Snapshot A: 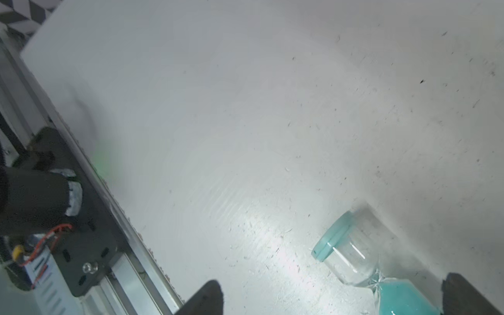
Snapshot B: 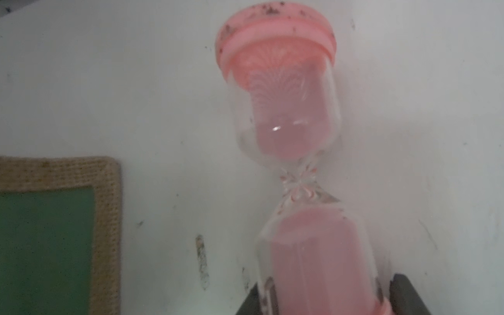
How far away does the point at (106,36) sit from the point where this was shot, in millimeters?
The point at (106,36) sits about 168 millimeters away.
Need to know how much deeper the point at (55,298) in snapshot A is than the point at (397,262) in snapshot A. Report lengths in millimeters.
Roughly 145 millimeters farther from the camera.
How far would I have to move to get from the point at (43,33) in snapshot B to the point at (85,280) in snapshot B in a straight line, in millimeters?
I'd say 145 millimeters.
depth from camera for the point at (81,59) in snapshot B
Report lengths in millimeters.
Maybe 172 millimeters.
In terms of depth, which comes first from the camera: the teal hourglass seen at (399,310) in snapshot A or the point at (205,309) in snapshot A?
The closer one is the point at (205,309) in snapshot A.
